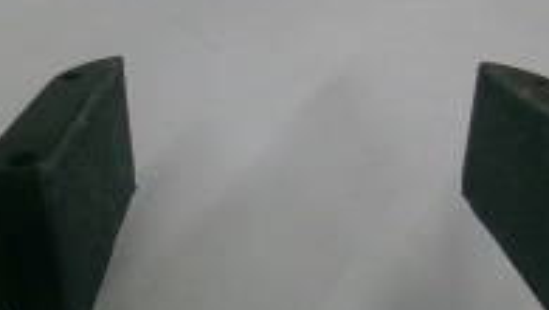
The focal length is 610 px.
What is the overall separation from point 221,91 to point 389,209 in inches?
1.73

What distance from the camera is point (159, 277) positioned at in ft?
0.37

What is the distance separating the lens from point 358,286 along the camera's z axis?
11.9cm

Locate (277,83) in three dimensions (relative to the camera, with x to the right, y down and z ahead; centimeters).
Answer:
(0.1, -1.6, 13.7)

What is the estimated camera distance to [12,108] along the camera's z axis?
0.12 meters

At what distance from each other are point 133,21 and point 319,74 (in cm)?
4.4

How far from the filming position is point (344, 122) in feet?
0.44

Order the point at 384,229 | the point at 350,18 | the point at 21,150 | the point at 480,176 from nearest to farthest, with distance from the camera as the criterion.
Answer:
the point at 21,150, the point at 480,176, the point at 384,229, the point at 350,18

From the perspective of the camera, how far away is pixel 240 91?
135mm

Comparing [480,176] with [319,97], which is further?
[319,97]

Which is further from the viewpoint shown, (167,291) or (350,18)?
(350,18)

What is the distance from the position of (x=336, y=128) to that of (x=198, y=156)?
0.03 meters

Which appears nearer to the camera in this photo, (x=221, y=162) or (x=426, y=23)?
(x=221, y=162)

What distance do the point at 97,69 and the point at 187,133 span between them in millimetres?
43

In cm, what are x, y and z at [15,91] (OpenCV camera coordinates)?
(-5.4, -1.3, 12.5)

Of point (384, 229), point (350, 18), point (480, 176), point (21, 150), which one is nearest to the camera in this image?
point (21, 150)

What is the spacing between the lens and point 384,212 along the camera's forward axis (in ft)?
0.42

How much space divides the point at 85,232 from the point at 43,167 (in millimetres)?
13

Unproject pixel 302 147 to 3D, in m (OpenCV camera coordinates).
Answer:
(0.006, -0.002, 0.131)

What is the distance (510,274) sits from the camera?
4.94 inches

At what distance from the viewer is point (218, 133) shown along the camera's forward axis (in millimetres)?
129

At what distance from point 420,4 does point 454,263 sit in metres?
0.07

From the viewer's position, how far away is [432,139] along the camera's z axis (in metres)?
0.14
